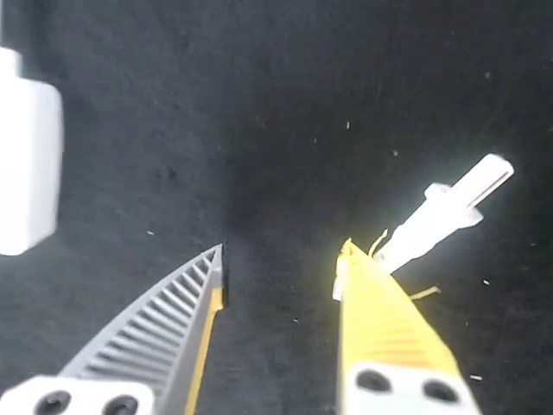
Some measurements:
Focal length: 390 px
The image puts the white block located at (26, 164) at a depth of 11.4cm.
The range from the camera to the surface at (333, 39) is 11.4cm.
The estimated depth of the surface at (323, 88) from the camera is 11.7cm.
Along the camera's viewing axis, the surface at (15, 13) is 11.6cm out.
The range from the camera to the surface at (464, 321) is 13.5cm.
Looking through the camera, the surface at (276, 146) is about 12.2cm away.
The distance between the lens and the surface at (109, 200) is 12.9cm.
The camera's distance to the surface at (538, 292) comes out to 13.1cm.
